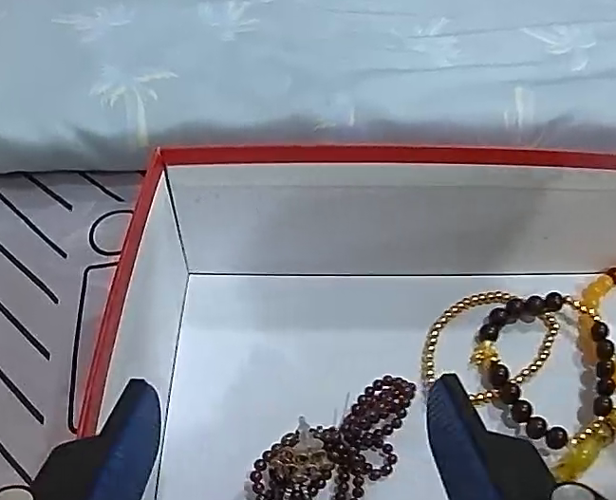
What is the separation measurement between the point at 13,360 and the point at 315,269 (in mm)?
124

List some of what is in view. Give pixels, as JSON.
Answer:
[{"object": "dark purple bead bracelet", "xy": [324, 477]}]

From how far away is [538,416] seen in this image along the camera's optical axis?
183 millimetres

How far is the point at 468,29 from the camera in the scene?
0.984ft

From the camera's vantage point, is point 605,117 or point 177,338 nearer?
point 177,338

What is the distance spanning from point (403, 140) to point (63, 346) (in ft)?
0.536

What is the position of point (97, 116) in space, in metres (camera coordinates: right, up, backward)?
(-0.093, 0.059, -0.243)

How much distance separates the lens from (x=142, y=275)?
6.66 inches

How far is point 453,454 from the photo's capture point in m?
0.101

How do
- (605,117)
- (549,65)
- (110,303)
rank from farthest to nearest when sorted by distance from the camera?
1. (549,65)
2. (605,117)
3. (110,303)

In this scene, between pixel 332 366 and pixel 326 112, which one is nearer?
pixel 332 366

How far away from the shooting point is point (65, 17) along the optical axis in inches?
11.79

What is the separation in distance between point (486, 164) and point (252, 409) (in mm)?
116

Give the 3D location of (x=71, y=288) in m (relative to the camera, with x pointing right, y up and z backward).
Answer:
(-0.096, -0.016, -0.224)

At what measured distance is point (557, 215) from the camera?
0.208 metres

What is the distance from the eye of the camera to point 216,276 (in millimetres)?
232

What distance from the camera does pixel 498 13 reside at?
1.033ft

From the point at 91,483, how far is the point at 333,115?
7.62 inches
